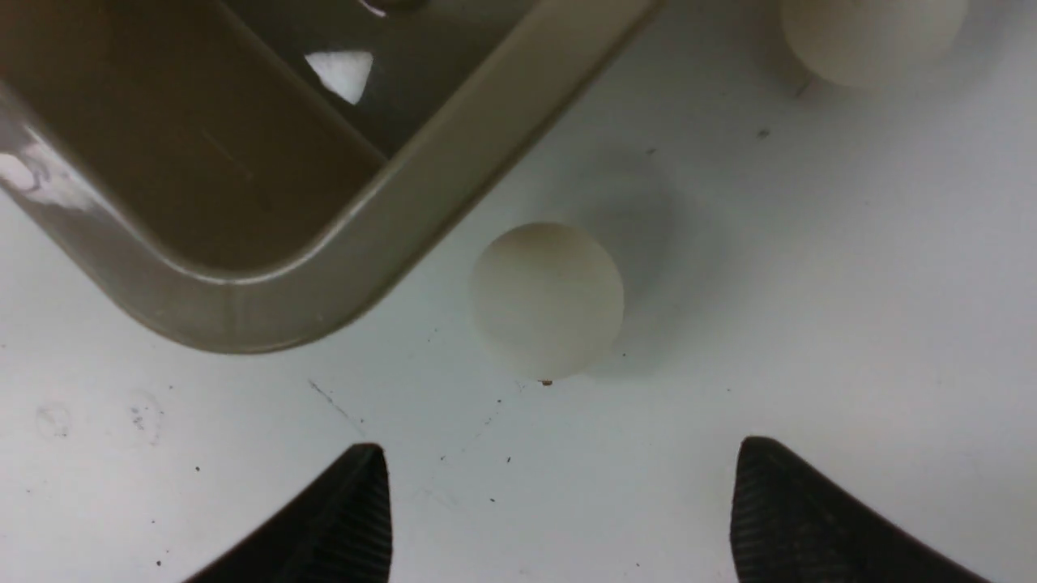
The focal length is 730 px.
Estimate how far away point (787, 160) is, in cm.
19.4
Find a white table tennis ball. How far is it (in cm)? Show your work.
Location: (545, 276)
Edges: (547, 223), (547, 380)
Size in pixels = 380 - 223 = 157 px
Actual size ~ 3.8 cm
Distance = focal length * actual size / size in pixels = 730 * 3.8 / 157 = 17.7 cm
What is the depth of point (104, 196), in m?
0.12
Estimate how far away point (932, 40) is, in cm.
16.4
